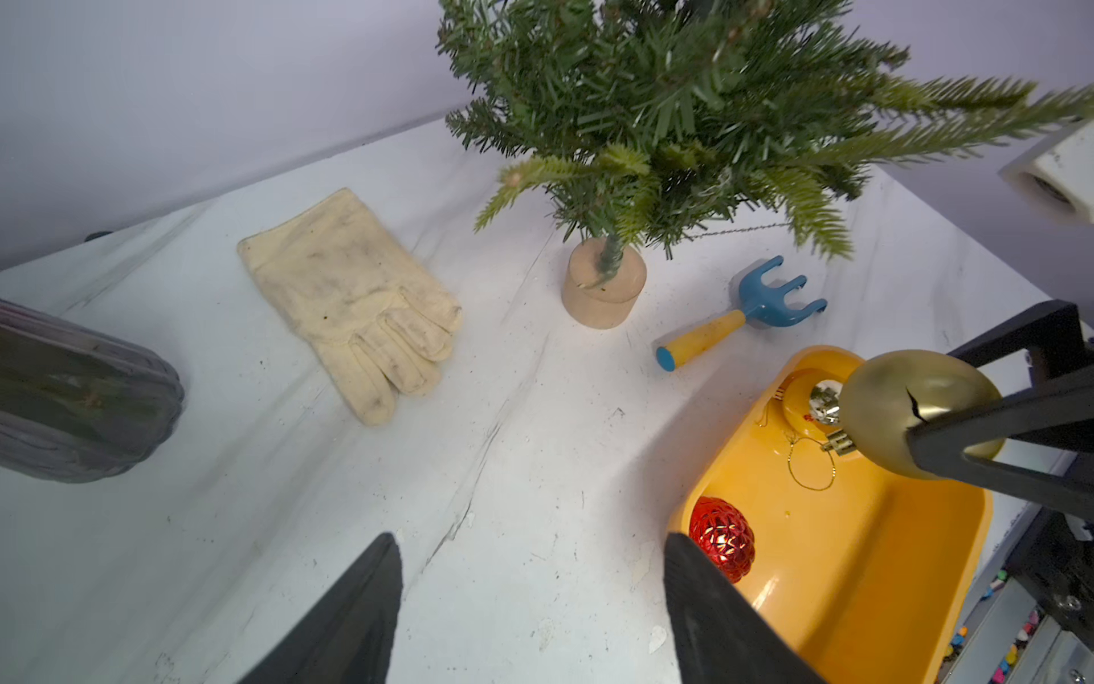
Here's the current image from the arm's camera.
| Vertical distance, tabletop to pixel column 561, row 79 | 24cm |
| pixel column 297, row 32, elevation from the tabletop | 11cm |
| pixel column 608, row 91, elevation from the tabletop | 24cm |
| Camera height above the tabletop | 35cm |
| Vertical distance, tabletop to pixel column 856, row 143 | 24cm |
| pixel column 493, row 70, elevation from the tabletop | 24cm |
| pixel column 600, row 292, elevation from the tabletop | 5cm |
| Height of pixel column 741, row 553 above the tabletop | 5cm |
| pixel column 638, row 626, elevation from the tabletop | 0cm |
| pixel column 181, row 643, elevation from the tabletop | 0cm |
